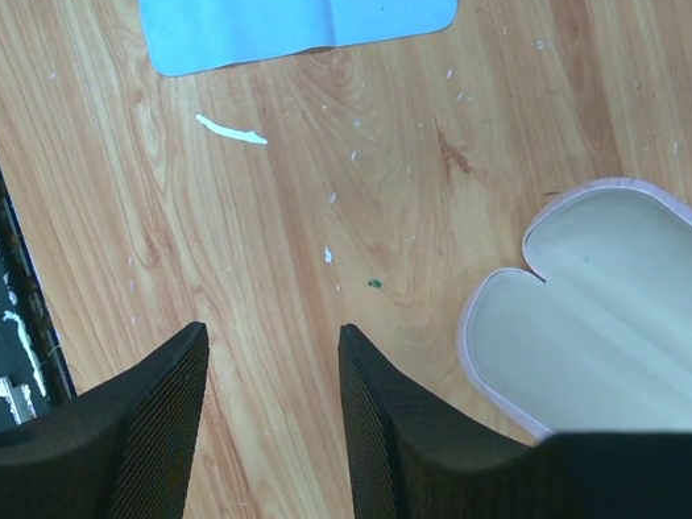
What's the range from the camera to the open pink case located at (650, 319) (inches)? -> 10.3 inches
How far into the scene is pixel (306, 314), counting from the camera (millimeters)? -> 265 millimeters
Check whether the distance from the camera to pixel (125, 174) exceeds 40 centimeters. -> no
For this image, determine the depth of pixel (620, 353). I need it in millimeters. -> 269 millimeters
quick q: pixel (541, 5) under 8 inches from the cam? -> no
